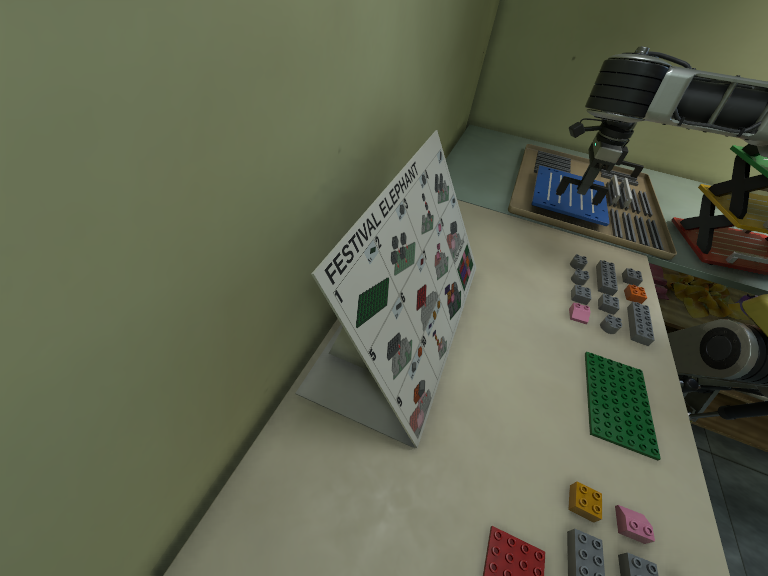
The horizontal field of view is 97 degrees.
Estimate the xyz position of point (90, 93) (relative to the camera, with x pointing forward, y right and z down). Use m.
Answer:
(0.164, -0.141, -0.093)

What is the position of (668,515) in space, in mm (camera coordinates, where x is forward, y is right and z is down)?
(447, 372, 298)

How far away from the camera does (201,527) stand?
0.387 meters

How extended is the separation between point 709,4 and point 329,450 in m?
1.531

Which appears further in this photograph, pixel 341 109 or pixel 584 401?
pixel 584 401

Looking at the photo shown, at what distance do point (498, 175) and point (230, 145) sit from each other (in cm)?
100.6

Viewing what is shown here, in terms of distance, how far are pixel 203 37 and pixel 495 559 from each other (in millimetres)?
550

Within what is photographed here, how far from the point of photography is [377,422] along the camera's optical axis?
49.0 centimetres

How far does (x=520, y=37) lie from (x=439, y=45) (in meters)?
0.735

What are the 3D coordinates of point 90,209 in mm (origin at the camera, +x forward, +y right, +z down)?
(182, -156, -42)

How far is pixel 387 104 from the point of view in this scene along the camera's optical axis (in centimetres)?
52.5

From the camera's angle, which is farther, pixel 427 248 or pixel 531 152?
pixel 531 152

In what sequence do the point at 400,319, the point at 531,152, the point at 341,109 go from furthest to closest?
the point at 531,152 → the point at 400,319 → the point at 341,109

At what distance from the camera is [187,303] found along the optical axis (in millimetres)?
272

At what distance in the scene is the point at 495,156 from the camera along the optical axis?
3.955 feet

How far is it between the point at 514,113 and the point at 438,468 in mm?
1345

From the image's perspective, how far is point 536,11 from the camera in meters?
1.126

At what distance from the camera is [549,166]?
3.824ft

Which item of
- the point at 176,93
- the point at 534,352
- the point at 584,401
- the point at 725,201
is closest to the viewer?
the point at 176,93

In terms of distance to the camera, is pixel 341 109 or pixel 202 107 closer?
pixel 202 107

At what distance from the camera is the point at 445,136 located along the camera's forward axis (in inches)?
42.12

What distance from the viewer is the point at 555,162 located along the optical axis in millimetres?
1191

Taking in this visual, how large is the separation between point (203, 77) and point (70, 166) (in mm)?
98
